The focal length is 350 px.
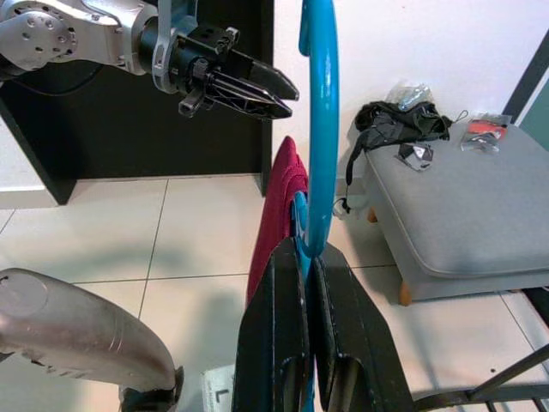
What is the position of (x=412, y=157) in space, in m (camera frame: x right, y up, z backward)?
(0.401, 0.125, -1.001)

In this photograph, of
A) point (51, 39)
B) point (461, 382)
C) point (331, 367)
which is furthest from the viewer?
point (461, 382)

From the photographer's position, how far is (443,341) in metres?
1.022

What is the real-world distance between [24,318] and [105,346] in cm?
11.0

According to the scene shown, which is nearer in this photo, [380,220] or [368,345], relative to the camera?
[368,345]

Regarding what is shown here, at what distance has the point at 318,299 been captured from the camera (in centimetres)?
7.6

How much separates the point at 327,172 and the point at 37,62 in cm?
33.0

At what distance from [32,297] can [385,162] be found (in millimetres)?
906

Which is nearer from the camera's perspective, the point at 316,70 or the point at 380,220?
the point at 316,70

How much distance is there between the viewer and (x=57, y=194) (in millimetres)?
1334

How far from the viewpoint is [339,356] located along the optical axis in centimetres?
6.4

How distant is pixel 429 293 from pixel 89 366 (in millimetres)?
821

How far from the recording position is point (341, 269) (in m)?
0.082

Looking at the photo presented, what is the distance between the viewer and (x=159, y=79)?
0.963 ft

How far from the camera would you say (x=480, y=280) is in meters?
0.880

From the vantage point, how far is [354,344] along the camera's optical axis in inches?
2.61

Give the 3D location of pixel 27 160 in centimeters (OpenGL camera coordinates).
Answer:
(-86.9, 14.4, -122.6)

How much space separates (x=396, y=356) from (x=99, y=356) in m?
0.450

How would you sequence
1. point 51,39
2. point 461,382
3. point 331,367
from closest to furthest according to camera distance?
point 331,367
point 51,39
point 461,382

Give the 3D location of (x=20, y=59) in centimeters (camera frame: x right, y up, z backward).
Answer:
(-21.1, 11.8, -28.9)

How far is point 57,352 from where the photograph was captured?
1.229 feet

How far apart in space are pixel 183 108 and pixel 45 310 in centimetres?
25.5
